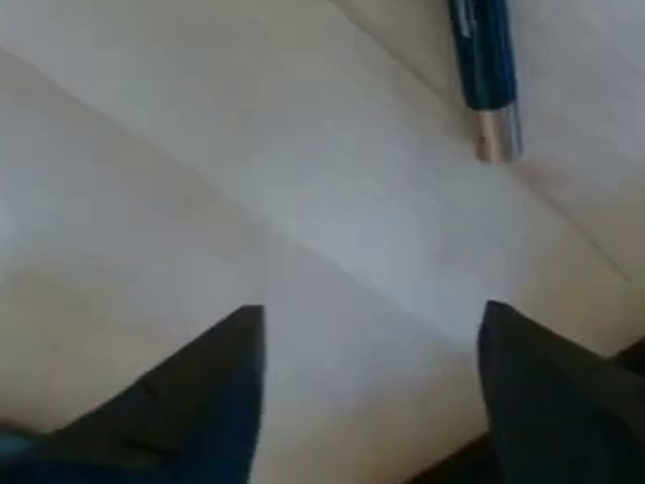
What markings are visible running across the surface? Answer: Faint diagonal lines
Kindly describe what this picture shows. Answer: The picture shows a blurry close view of a pale surface with faint diagonal lines, a dark blue cylinder with a shiny metallic tip near the top, and two dark gripper fingers at the bottom.
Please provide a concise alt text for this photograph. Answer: A dark blue cylindrical object with a metallic end lies on a pale surface beyond two dark gripper fingers.
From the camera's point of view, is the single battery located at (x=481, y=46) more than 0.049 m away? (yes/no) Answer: Yes.
